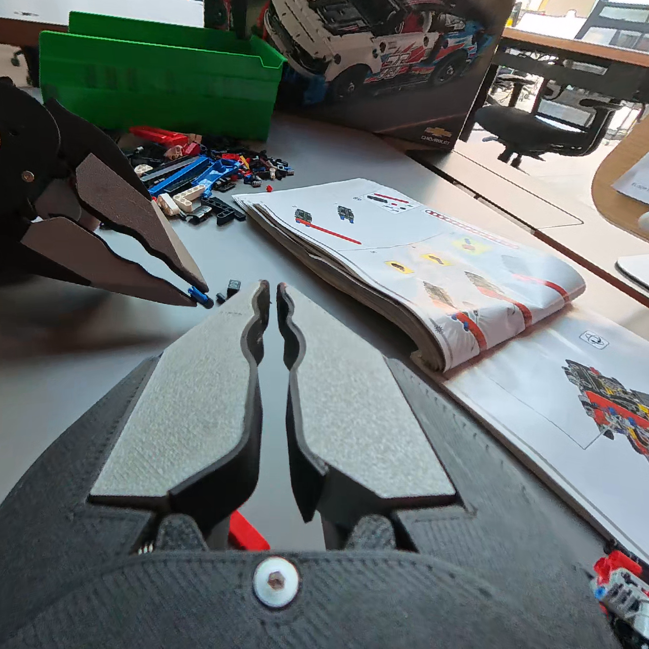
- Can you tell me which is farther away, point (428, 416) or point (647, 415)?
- Point (647, 415).
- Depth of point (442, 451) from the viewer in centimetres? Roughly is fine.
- 8 cm.
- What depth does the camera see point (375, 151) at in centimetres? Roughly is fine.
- 60 cm.
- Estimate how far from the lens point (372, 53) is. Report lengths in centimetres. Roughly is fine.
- 61 cm.
